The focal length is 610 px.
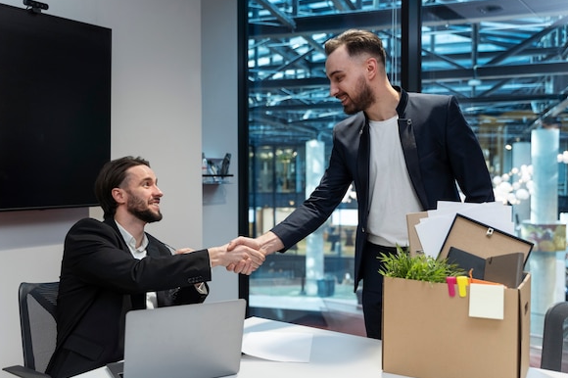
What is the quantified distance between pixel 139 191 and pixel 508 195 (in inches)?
81.8

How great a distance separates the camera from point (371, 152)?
225 cm

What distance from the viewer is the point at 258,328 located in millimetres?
1987

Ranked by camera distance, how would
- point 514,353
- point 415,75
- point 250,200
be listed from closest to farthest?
point 514,353 < point 415,75 < point 250,200

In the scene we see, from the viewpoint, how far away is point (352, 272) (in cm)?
398

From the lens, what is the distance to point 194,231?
3.72 meters

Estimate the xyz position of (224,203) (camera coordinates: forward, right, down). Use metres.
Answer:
(4.28, -0.41, 0.10)

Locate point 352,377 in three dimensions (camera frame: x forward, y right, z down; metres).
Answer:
(1.51, 0.17, 0.46)

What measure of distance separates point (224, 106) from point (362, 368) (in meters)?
2.96

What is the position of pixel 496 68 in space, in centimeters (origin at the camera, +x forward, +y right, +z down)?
(345, 119, -68)

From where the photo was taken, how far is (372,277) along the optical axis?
2.18 metres

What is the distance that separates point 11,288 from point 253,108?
2177mm

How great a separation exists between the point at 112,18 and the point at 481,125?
2.10 meters

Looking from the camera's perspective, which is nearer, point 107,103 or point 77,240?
point 77,240

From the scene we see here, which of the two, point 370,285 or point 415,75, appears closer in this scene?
point 370,285

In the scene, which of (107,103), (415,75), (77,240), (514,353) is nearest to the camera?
(514,353)

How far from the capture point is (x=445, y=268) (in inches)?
58.8

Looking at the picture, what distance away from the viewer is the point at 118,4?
3216 millimetres

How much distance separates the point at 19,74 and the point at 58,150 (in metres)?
0.38

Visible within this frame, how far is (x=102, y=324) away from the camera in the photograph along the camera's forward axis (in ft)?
6.64

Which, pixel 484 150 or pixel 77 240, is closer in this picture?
pixel 77 240

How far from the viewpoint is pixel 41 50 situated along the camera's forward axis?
2.71 m

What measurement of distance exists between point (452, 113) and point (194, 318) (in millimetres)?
1237
